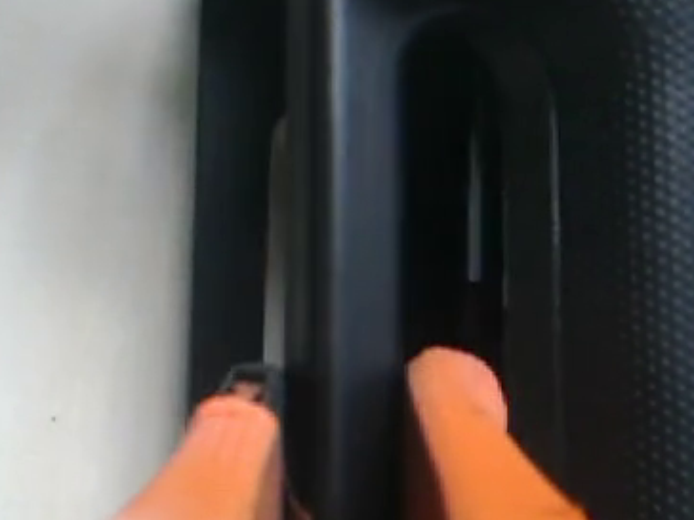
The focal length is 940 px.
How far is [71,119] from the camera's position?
208 mm

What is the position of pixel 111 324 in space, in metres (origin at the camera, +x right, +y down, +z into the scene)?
(-0.051, 0.014, 0.208)

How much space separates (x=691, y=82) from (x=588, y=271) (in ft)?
0.09

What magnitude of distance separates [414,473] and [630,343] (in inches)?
1.38

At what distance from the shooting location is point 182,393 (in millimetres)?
211

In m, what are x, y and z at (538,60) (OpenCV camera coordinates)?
(0.026, -0.027, 0.124)

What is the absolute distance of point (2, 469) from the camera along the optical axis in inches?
7.89

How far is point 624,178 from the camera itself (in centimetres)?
11.9

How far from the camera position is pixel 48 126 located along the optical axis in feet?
0.68

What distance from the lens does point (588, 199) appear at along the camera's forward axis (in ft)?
0.39

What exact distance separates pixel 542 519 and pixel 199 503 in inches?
1.17

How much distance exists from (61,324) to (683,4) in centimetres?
14.3

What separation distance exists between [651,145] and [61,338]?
5.34 inches

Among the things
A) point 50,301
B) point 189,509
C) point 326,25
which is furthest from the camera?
point 50,301

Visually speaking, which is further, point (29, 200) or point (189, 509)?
point (29, 200)

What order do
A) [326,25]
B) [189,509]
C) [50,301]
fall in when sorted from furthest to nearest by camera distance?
[50,301] > [326,25] > [189,509]

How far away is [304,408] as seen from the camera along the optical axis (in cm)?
11.0

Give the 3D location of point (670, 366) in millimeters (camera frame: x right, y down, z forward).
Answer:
(40, 13, 118)

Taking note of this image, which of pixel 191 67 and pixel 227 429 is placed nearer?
pixel 227 429

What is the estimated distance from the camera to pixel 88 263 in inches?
8.15

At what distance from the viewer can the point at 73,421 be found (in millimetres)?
205

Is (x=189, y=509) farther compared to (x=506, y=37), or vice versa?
(x=506, y=37)
